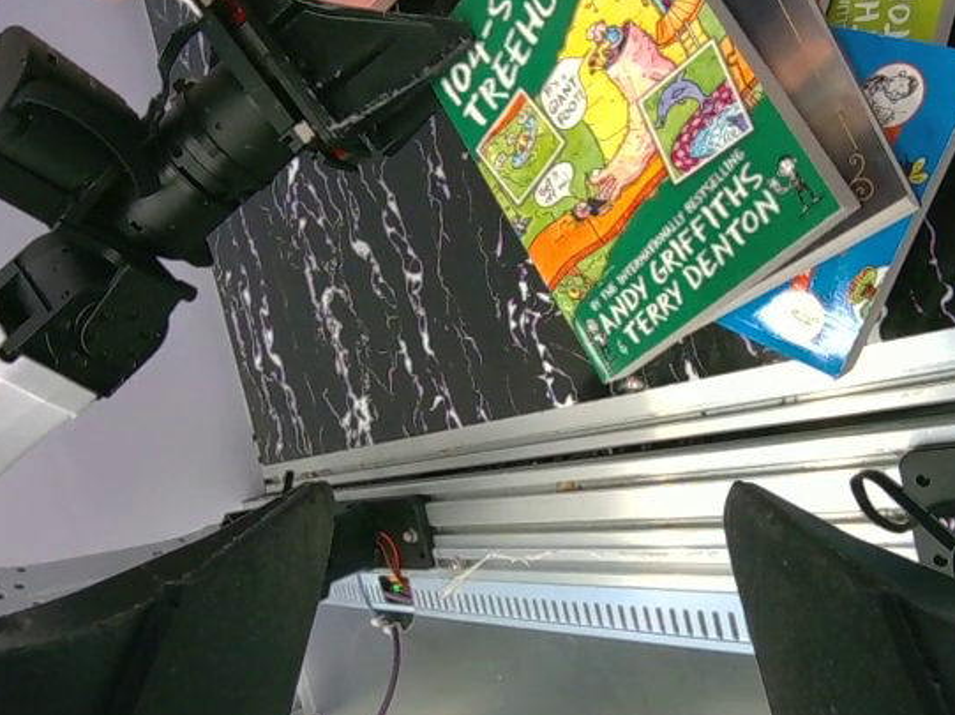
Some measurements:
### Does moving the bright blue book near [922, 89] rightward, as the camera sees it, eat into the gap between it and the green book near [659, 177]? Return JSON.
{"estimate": "no"}

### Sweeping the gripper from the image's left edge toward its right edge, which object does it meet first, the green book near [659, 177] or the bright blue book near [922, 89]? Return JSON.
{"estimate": "the green book"}

